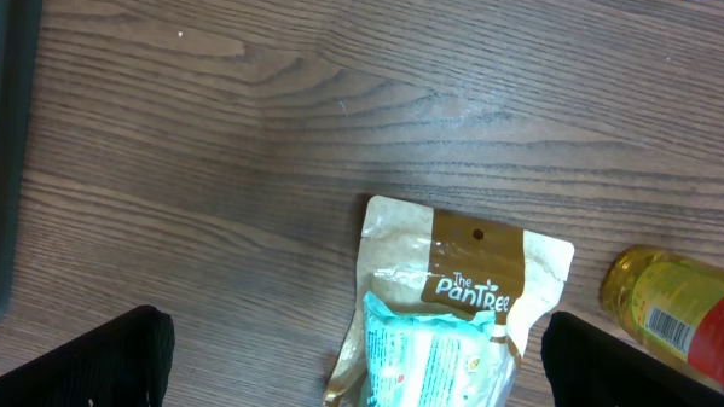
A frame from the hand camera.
How far should the hand move laterally to line up with the green wipes packet @ 430,370? Use inches. No need to be exact. -> 2 to the right
So is the bottle @ 670,296 left of the fingers, or right of them? -> right
After a 3in push forward along its pointing axis, is the end effector still shy of the bottle @ 670,296? Reply YES or NO. -> YES
distance camera the green wipes packet @ 430,370
Use inches. No need to be exact. -> 9
